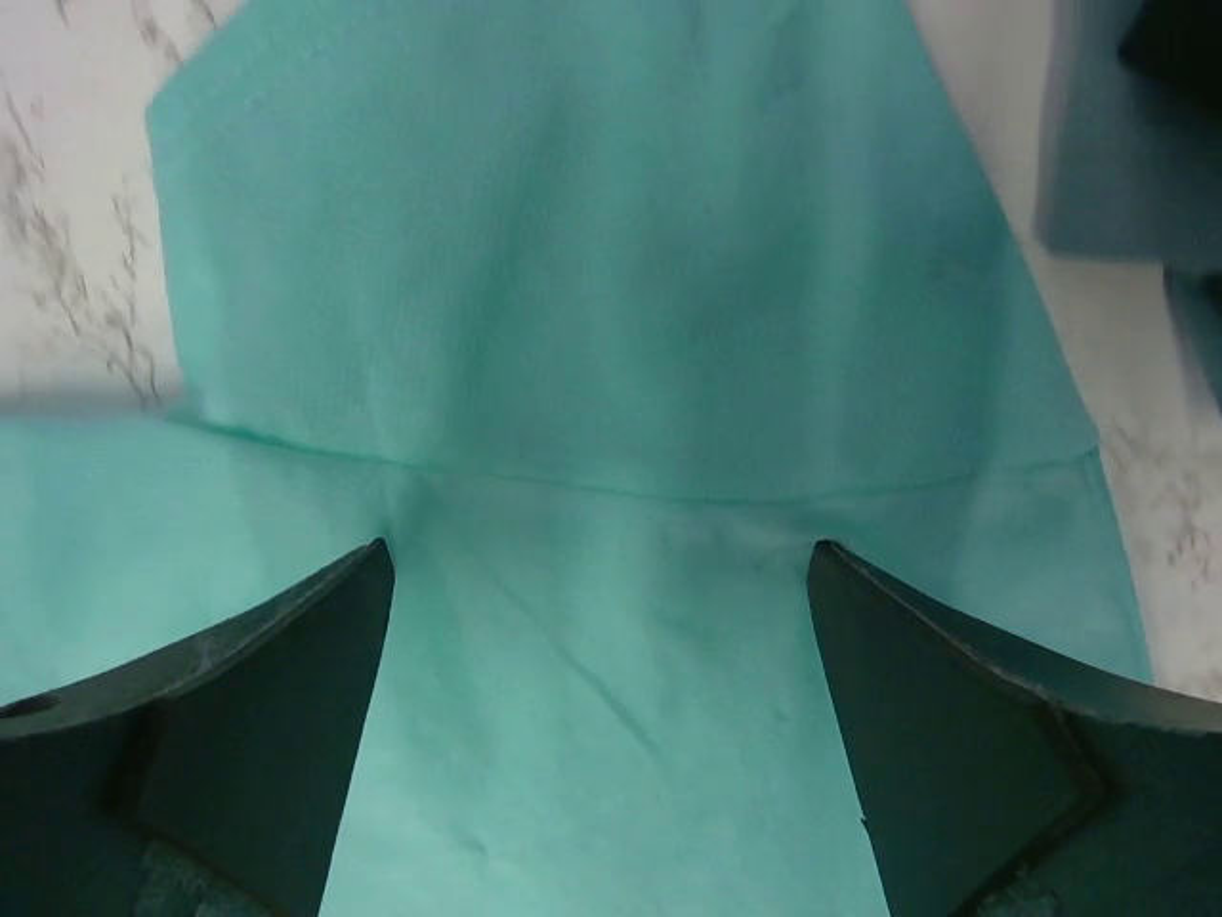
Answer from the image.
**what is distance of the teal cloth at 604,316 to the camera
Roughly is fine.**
15 cm.

